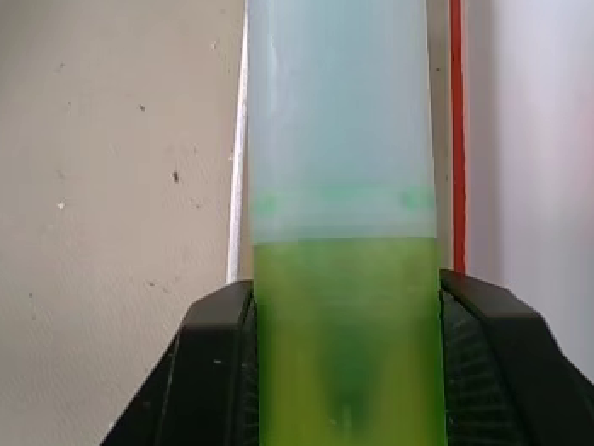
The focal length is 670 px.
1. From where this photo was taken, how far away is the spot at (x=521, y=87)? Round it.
about 5 in
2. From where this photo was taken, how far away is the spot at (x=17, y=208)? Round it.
about 6 in
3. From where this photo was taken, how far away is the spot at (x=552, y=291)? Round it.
about 5 in
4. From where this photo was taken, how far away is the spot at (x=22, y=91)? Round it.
about 6 in
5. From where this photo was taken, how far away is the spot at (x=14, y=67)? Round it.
about 6 in
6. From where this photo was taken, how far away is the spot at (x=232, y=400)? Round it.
about 3 in
